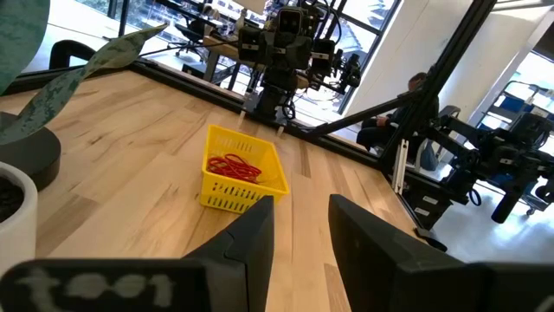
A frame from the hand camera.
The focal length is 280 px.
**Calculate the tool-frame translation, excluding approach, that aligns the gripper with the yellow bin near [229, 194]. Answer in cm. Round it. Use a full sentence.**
The alignment correction needed for the yellow bin near [229, 194] in the gripper's own frame is 7 centimeters left and 11 centimeters down.

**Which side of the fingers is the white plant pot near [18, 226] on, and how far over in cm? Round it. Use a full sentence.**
The arm's lateral step to align the jaws with the white plant pot near [18, 226] is 17 centimeters left.

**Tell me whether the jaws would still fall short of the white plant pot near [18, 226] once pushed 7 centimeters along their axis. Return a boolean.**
False

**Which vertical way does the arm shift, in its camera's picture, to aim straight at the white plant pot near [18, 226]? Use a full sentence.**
Aiming the end effector at the white plant pot near [18, 226] requires, in the camera image, a move down.

